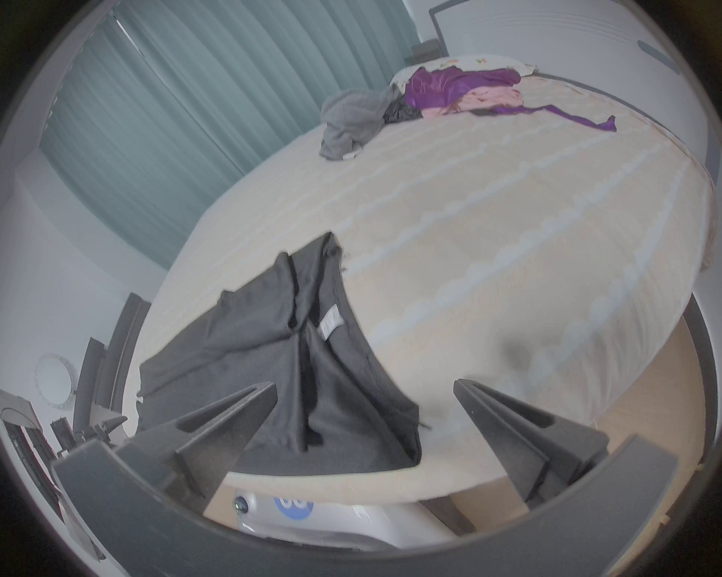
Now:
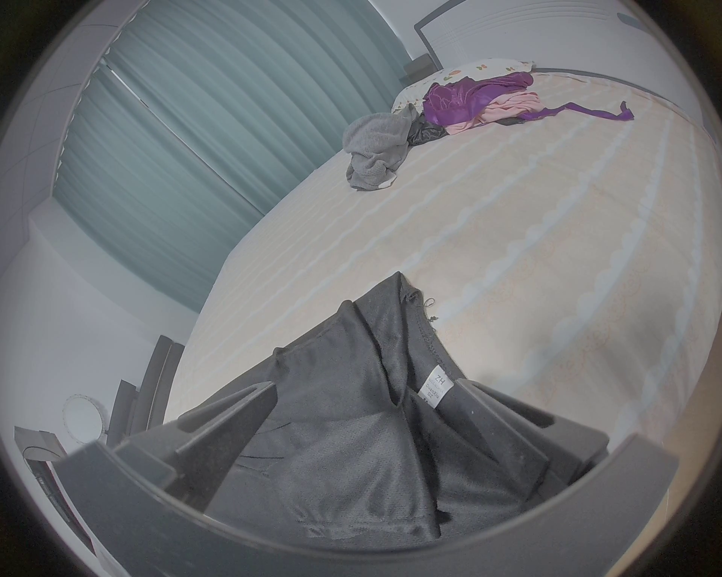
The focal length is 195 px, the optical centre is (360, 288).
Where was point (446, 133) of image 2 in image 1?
[420, 116]
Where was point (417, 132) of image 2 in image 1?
[394, 111]
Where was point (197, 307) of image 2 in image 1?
[167, 264]
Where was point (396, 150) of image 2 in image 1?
[369, 125]
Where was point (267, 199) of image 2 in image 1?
[250, 160]
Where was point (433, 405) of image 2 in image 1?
[325, 337]
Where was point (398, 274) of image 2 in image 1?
[329, 233]
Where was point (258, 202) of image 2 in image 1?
[241, 162]
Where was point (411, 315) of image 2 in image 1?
[329, 266]
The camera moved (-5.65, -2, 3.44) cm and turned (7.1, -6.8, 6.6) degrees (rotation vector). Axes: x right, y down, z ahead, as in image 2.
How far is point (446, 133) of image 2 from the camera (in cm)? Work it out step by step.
In image 1: (420, 116)
Lens distortion: too large to triangulate
Depth by eye ≈ 35.1 cm
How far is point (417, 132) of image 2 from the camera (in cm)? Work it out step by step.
In image 1: (394, 111)
Lens distortion: too large to triangulate
Depth by eye ≈ 38.5 cm
